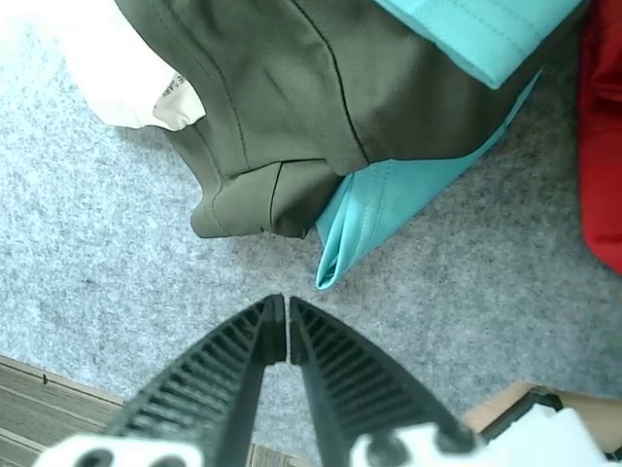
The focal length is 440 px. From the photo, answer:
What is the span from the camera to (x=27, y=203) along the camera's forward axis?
0.860ft

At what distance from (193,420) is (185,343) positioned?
0.180m

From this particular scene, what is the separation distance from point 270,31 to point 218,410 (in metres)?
0.132

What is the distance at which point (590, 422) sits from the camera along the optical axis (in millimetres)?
207

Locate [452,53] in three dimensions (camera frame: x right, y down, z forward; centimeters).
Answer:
(4.3, -5.0, 12.6)

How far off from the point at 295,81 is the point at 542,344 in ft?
0.516

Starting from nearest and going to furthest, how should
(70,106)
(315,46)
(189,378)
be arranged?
(189,378), (315,46), (70,106)

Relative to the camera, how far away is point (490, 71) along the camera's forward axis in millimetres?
121

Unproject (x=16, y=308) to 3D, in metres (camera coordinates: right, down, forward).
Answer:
(-0.179, 0.050, 0.278)

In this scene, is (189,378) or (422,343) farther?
(422,343)

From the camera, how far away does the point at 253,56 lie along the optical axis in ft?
0.567

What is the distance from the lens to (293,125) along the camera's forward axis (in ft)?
0.592

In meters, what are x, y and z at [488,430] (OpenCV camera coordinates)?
(0.090, 0.097, 0.215)

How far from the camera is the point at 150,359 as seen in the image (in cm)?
26.1

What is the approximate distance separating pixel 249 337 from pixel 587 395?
0.175 m

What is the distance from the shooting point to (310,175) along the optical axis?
0.185 metres

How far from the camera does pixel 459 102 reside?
142mm

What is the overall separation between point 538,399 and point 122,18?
0.246 metres

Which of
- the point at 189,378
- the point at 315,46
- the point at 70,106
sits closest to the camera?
the point at 189,378

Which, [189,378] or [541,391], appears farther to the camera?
[541,391]

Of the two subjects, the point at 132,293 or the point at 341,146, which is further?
the point at 132,293

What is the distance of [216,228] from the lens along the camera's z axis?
0.671 ft

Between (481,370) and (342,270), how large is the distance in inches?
3.18
